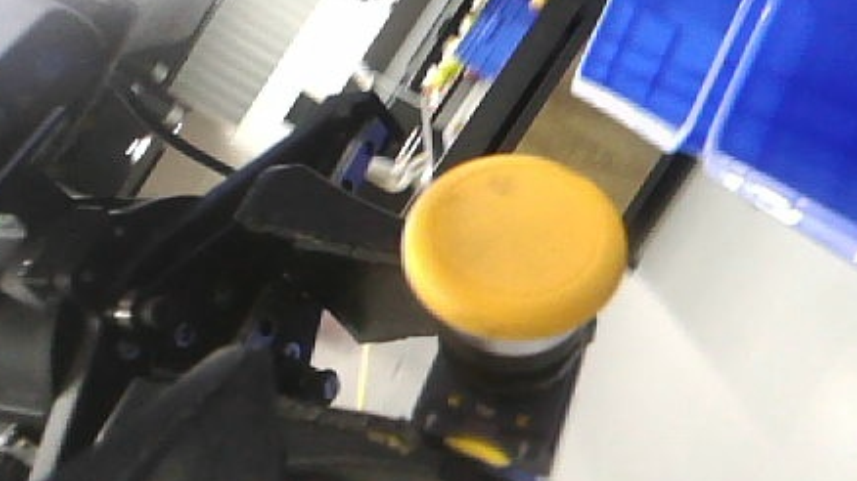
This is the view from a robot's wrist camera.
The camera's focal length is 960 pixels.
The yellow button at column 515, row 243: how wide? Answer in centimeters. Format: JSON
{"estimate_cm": 3.7}
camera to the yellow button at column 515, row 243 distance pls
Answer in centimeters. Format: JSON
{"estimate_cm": 16.2}
